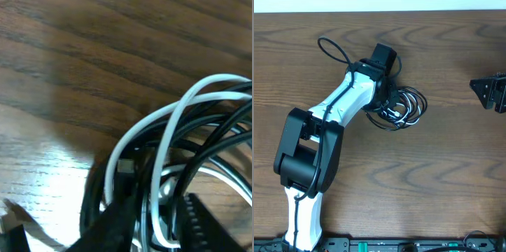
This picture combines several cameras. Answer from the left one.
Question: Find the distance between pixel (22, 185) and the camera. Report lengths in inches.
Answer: 4.2

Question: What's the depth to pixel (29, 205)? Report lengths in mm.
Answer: 111

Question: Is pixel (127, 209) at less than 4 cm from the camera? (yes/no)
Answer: No

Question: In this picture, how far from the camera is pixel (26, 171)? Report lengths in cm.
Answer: 10.6

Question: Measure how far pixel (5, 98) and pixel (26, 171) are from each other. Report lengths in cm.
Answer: 3.2

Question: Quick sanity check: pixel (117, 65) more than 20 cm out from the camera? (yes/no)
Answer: No

